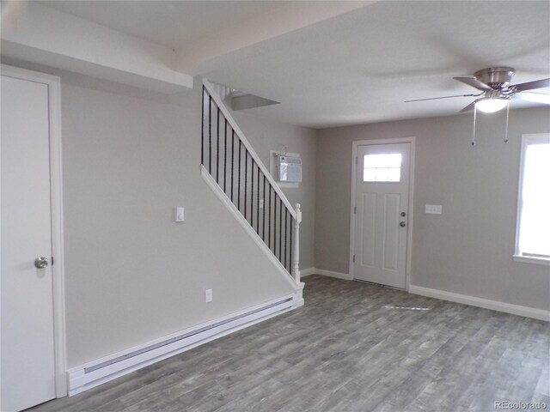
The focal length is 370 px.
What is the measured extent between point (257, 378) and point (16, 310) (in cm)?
166

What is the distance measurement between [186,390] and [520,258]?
12.4 ft

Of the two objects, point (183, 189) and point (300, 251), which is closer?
point (183, 189)

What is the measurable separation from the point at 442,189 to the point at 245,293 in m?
2.81

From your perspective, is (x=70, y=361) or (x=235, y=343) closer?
(x=70, y=361)

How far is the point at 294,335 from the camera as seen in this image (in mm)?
3510

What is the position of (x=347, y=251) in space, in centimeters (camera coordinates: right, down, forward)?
(111, 70, 557)

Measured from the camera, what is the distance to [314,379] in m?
2.71

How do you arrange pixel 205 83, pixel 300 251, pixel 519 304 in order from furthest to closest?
pixel 300 251 → pixel 519 304 → pixel 205 83

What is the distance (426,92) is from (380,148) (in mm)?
1749

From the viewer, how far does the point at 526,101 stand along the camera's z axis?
3.66m

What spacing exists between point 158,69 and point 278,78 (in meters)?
0.99

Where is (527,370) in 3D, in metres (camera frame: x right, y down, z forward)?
(2.00, 1.31, 2.91)

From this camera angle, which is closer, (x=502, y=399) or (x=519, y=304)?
(x=502, y=399)

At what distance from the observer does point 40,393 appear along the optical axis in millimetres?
2340

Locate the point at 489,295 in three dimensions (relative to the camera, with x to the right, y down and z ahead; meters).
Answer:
(2.54, 1.06, 4.34)

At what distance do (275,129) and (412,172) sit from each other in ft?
6.39

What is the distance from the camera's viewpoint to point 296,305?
14.1 feet

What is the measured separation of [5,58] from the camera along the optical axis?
6.97ft

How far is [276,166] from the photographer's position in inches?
202

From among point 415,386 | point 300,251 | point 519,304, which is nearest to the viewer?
point 415,386

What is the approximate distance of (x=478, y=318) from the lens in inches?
157

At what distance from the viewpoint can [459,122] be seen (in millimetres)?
4461
